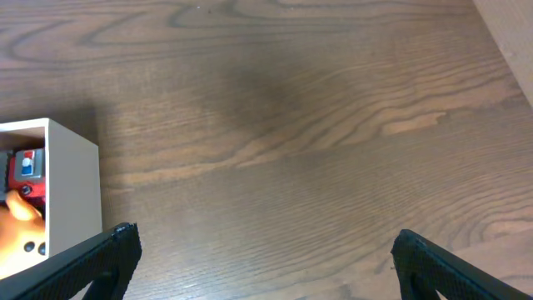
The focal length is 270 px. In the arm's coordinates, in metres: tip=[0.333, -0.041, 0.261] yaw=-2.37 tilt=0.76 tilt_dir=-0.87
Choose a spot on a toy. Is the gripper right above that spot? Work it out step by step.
Toy: pixel (22, 252)
Where the gripper would land: (250, 242)
Offset right in the image ≈ -0.227 m
Offset up in the image ≈ -0.011 m
Image right, in the arm's axes = (cos(yaw), sin(yaw)) = (cos(-2.37), sin(-2.37)) = (-0.717, -0.697)
Image up, in the arm's axes = (-sin(yaw), cos(yaw)) = (0.697, -0.717)
Move = offset right · image right + offset up · image up = -0.227 · (-0.717, -0.697) + (-0.011) · (0.697, -0.717) = (0.155, 0.166) m
Target = tip + move = (0.333, -0.041) + (0.155, 0.166) = (0.488, 0.125) m
Distance to move = √(0.155² + 0.166²) = 0.227 m
Lined up (within 0.02 m)? 0.227 ≥ 0.02, so no
